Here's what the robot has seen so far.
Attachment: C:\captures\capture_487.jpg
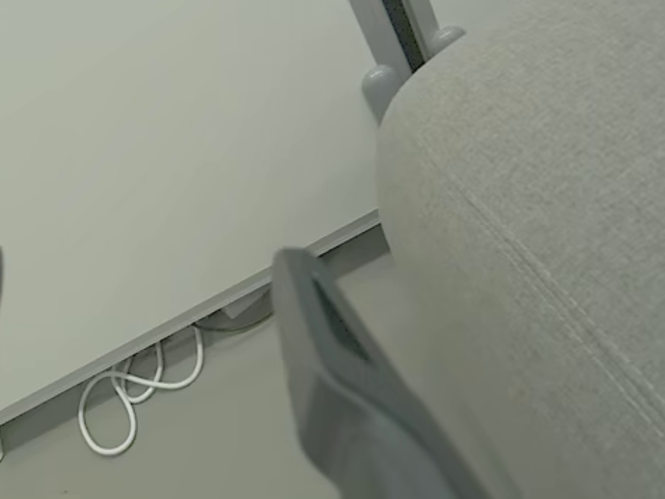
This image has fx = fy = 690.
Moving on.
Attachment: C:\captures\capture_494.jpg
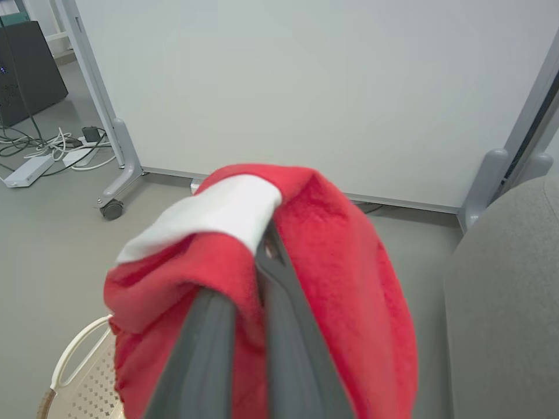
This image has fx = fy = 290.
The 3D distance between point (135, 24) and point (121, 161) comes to 56.3 centimeters.
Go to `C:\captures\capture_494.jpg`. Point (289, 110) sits 65.1 centimeters from the camera.
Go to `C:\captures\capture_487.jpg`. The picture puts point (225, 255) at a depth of 82.0 centimeters.
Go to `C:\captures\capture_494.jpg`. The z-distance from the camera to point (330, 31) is 53.3 centimeters.
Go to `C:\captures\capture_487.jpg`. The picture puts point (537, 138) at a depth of 36.4 centimeters.
